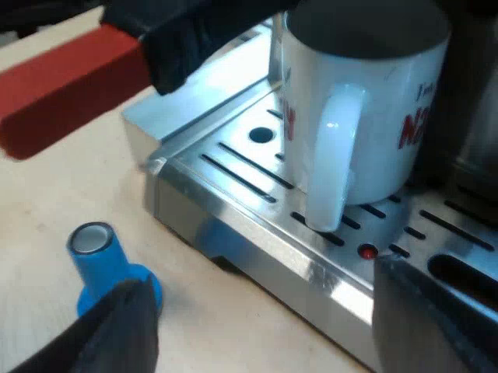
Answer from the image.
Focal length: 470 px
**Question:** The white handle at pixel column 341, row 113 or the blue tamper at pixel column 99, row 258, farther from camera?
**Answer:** the blue tamper

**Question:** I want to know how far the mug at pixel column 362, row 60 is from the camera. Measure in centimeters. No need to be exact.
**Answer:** roughly 21 cm

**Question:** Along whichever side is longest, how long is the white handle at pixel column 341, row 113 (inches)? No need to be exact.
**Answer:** roughly 3 in

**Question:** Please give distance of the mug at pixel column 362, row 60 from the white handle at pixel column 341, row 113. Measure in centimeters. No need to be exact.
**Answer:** roughly 3 cm

